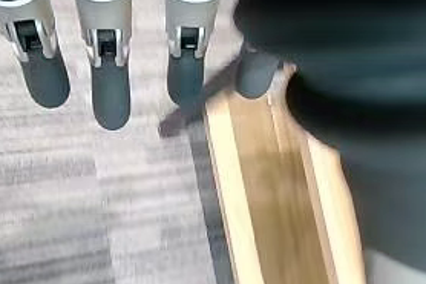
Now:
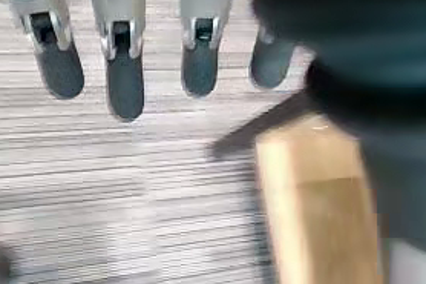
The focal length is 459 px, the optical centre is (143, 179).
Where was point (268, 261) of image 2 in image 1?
[219, 237]
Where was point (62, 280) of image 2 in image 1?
[9, 262]
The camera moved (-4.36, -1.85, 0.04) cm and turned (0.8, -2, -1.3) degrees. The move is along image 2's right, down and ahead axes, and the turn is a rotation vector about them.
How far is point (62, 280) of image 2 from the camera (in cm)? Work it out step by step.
In image 1: (9, 262)
Lens distortion: small
Without the rotation = (9, 262) rotated by (-0.8, 2, 1.3) degrees = (24, 265)
Disparity in x = 24 - 62 = -38 px
Pixels from centre = 24 - 143 = -119 px
Depth = (focal length * move right - pixels from centre * move ahead) / disparity = (459 * (-4.36) - (-119) * 0.04) / (-38) = (-2001.24 - (-4.76)) / (-38) = -1996.48 / (-38) = 52.5 cm
